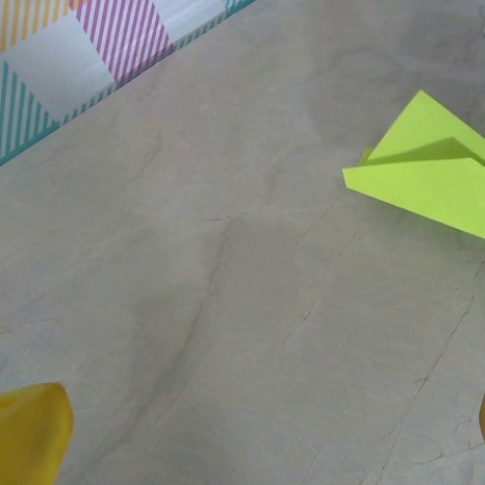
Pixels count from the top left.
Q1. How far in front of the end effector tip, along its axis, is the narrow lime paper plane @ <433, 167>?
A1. 16.2cm

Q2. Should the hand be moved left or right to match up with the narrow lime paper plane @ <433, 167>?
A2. right

